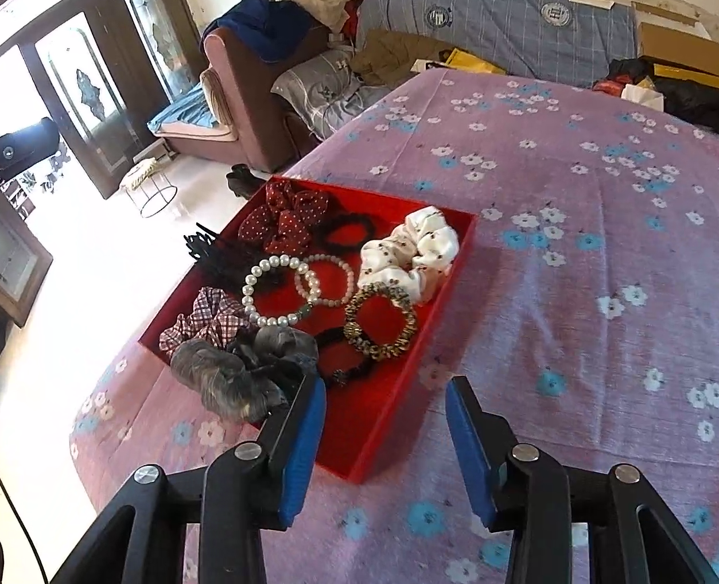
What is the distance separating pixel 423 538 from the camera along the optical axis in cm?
17.9

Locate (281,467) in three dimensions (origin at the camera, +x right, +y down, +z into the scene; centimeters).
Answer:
(-1.9, 4.1, 7.4)

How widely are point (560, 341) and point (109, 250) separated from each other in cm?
262.8

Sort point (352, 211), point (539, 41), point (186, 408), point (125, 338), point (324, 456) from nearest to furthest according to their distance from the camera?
point (324, 456) < point (186, 408) < point (352, 211) < point (539, 41) < point (125, 338)

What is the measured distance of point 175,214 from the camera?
2.009 meters

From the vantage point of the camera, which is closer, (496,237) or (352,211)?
(496,237)

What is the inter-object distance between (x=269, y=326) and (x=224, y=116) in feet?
5.992

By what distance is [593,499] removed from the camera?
58mm

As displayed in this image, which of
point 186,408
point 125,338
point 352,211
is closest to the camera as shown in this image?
point 186,408

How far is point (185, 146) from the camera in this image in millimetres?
2357

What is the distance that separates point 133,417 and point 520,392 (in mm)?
337

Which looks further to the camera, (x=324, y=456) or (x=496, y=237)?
(x=496, y=237)

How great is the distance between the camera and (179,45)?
250.5 centimetres

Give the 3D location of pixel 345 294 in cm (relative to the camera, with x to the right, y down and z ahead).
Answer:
(-1.2, 0.2, 30.3)

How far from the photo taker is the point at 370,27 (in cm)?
149.1

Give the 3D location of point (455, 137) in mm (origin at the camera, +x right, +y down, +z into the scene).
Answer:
(127, -210, 432)

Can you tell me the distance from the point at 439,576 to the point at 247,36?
72.23 inches

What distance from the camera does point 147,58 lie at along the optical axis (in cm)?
232.2

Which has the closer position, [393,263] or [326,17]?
[393,263]

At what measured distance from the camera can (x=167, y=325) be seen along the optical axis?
30.0 cm

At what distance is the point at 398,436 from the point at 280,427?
0.514ft

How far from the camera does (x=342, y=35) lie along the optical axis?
1616mm

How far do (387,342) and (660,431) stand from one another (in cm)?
22.7
